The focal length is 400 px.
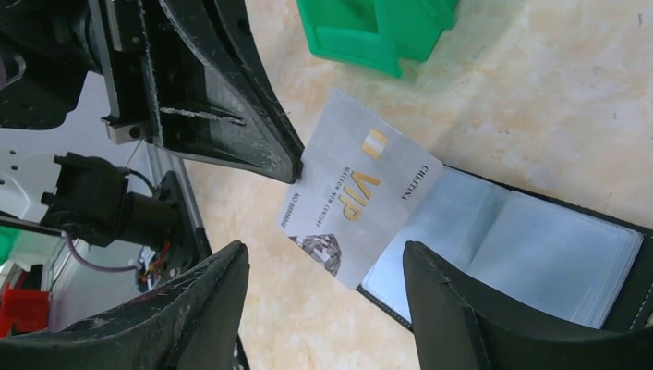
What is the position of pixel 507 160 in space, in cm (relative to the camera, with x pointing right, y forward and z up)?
(10.8, 23.4, 1.5)

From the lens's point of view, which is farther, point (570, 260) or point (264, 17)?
point (264, 17)

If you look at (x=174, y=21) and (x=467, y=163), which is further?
(x=467, y=163)

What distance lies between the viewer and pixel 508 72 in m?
0.252

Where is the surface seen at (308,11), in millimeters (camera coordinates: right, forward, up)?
(-16, 345, 148)

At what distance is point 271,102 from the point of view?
18.7 centimetres

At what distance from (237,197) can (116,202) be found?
14.3 centimetres

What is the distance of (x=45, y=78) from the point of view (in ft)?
0.848

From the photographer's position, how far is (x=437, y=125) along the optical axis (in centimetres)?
28.0

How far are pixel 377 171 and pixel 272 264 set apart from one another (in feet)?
0.763

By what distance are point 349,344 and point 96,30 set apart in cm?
23.7

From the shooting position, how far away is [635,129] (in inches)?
7.51

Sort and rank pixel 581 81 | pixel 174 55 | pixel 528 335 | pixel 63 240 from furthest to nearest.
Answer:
pixel 63 240, pixel 581 81, pixel 174 55, pixel 528 335

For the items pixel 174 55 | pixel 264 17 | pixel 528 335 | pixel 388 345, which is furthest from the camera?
pixel 264 17

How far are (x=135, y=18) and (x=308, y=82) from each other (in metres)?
0.245

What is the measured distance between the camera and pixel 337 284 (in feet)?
0.986

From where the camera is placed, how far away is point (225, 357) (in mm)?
117

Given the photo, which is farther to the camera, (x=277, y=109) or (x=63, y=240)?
(x=63, y=240)

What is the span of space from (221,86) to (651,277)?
8.20 inches

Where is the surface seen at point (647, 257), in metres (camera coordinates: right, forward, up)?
(0.139, 0.166, -0.031)

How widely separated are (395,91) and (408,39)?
4.6 centimetres

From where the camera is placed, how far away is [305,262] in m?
0.335

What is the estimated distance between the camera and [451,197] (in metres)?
0.243
